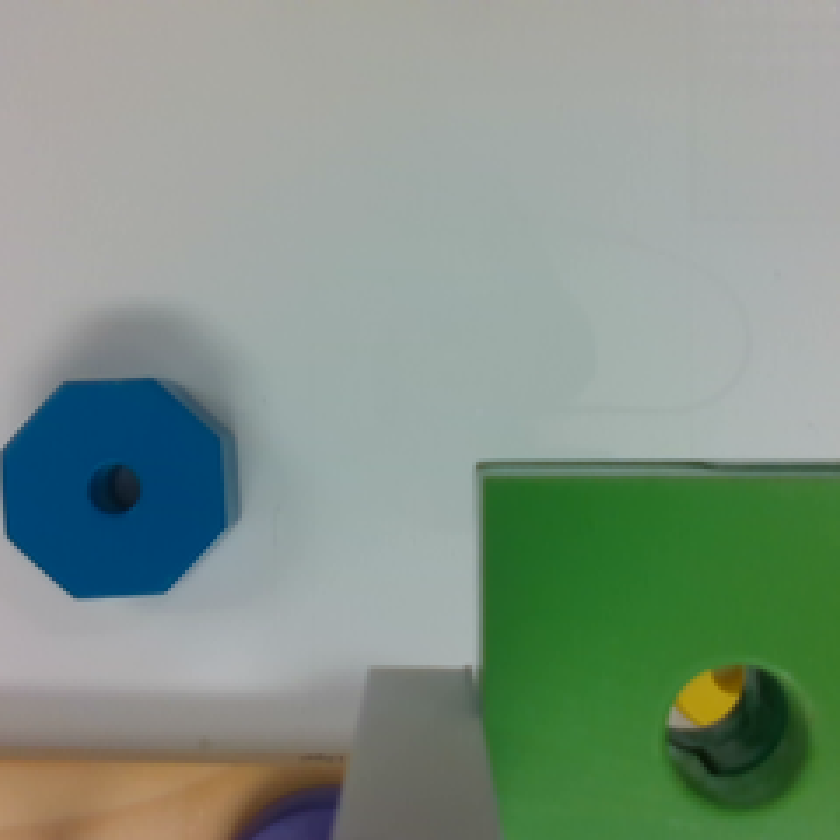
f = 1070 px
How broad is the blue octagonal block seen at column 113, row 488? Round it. 3 inches
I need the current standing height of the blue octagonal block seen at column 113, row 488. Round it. 1 inch
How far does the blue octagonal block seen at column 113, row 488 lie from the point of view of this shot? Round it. 14 inches
